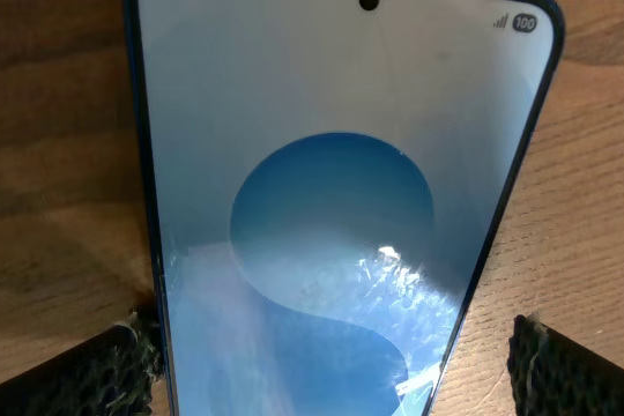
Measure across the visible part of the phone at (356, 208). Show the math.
True size ~ 7.7 cm
Endpoints: (147, 208), (503, 208)
Apparent size = 503 - 147 = 356 px
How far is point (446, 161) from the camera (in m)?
0.078
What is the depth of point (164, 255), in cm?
8.0
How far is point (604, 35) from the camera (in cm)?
7.9
